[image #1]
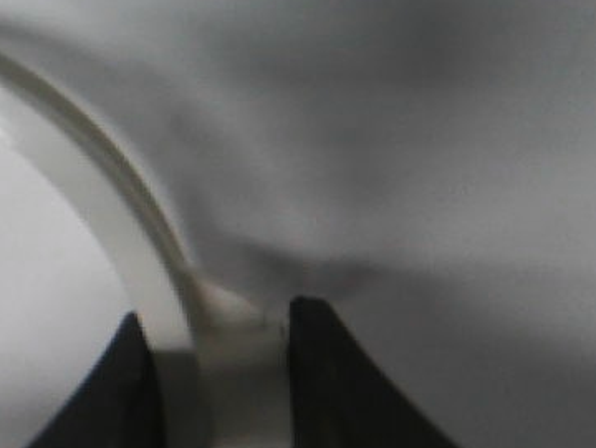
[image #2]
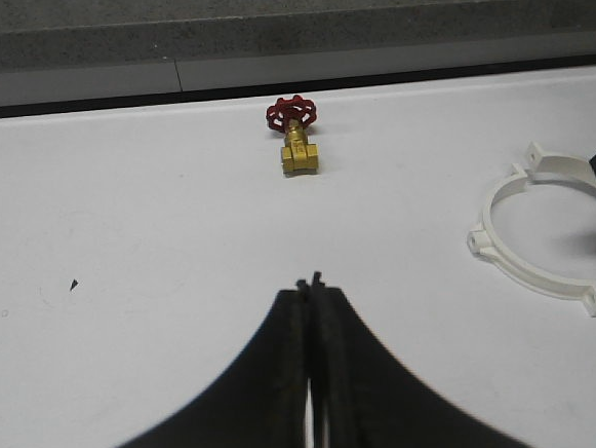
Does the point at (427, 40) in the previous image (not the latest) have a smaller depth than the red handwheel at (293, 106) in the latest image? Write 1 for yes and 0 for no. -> 1
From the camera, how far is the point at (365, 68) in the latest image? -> 565 mm
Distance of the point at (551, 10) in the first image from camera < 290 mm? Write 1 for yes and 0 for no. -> 1
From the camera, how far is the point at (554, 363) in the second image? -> 357 mm
